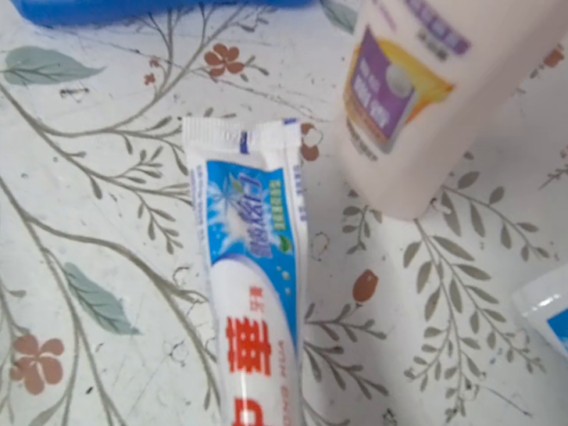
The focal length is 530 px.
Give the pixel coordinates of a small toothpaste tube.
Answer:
(262,306)

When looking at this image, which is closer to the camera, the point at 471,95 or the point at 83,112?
the point at 471,95

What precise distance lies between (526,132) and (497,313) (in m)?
0.058

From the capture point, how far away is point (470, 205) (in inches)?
6.50

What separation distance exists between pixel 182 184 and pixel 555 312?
0.113m

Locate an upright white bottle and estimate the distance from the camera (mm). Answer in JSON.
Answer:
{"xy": [462, 24], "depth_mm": 88}

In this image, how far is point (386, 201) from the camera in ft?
0.499

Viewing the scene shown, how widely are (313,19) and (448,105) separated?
0.094 meters

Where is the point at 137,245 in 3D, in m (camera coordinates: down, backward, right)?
(0.009, -0.155, -0.044)

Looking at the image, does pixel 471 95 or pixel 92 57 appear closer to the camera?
pixel 471 95

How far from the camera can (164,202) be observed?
0.160 meters

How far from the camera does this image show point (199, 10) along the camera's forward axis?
18.4 cm

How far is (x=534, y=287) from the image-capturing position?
0.501 feet

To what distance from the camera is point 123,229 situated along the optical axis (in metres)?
0.156

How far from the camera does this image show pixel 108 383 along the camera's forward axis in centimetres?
14.1

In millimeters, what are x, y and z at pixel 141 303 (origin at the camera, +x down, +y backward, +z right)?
(25, -149, -41)

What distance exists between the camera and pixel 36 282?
5.88 inches

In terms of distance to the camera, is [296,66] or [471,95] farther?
[296,66]

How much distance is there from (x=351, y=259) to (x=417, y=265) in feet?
0.065
